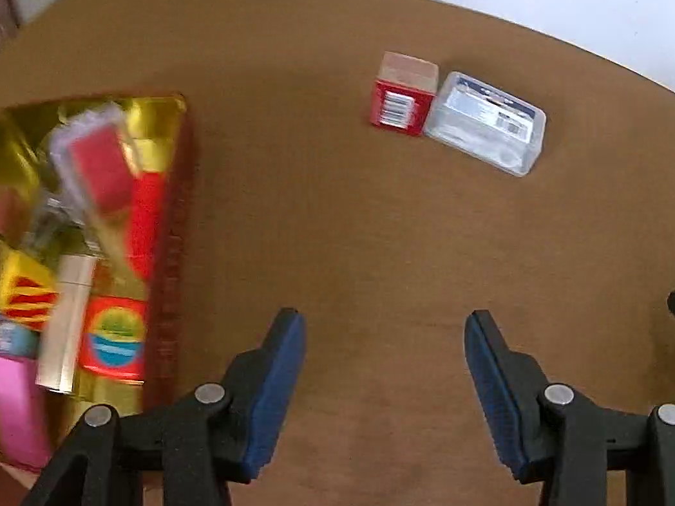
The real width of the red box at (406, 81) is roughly 4.3 cm.
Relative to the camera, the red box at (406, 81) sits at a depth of 27.4 cm.
